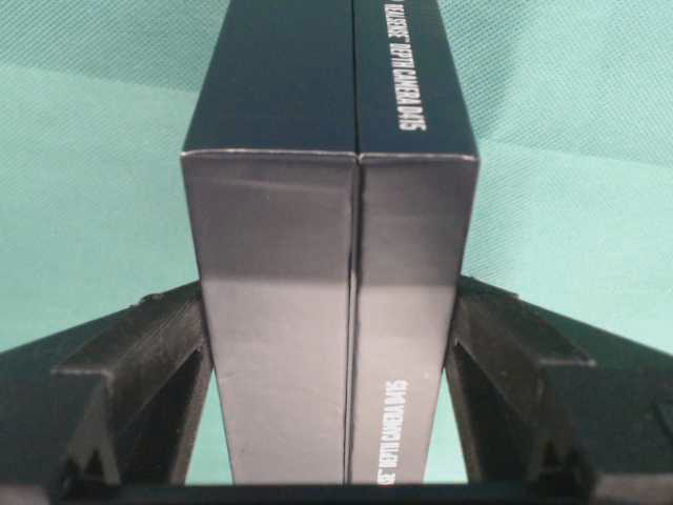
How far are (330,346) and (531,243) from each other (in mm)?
147

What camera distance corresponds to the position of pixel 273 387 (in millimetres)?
138

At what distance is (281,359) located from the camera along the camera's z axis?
0.428 ft

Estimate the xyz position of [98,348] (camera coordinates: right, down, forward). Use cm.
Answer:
(-3.5, 1.3, 10.2)

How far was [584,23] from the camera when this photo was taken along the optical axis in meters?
0.213

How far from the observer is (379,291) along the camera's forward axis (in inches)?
4.64

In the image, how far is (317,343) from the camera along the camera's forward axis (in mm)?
127

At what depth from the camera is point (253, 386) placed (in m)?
0.138

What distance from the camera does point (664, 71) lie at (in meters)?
0.219

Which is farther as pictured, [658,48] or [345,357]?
[658,48]

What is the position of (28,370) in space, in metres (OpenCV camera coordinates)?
(-0.041, 0.015, 0.093)

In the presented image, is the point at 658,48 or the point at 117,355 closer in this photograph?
the point at 117,355

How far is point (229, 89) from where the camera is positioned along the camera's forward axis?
0.375 feet

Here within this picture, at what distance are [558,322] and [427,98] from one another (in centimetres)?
4.3

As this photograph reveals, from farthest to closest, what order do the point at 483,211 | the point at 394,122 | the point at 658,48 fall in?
the point at 483,211 → the point at 658,48 → the point at 394,122

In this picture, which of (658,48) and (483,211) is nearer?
(658,48)

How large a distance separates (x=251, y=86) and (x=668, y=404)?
7.8 centimetres

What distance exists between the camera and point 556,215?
24.6 cm

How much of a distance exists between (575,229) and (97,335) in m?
0.190

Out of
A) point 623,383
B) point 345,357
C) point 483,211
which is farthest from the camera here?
point 483,211

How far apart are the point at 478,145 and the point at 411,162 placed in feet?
0.463

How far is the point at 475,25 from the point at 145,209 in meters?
0.132

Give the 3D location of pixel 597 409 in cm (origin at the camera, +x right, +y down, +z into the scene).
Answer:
(3.1, 1.7, 8.1)
